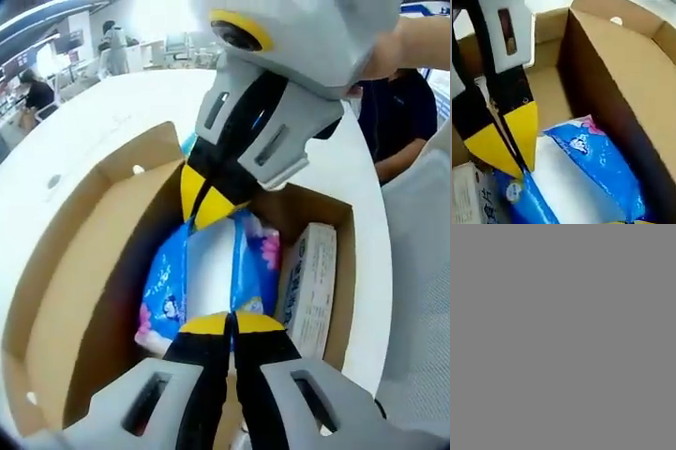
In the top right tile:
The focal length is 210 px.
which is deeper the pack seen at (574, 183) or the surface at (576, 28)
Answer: the surface at (576, 28)
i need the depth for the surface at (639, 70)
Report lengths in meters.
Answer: approx. 0.188 meters
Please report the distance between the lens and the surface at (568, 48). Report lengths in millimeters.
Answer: approx. 262 millimeters
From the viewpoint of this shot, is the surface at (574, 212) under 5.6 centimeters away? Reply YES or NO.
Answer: NO
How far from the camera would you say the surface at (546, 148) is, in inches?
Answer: approx. 6.4 inches
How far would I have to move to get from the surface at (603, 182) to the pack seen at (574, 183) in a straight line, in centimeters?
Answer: approx. 2.2 centimeters
